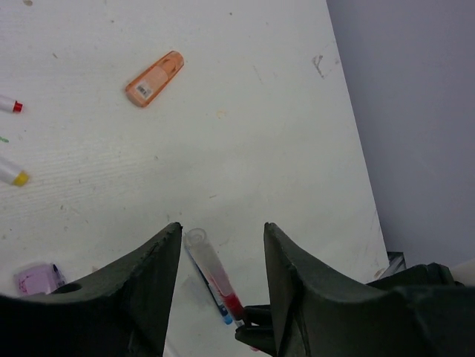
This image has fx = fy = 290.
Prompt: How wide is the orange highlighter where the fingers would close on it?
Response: approximately 2.4 centimeters

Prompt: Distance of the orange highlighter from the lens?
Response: approximately 30.6 centimeters

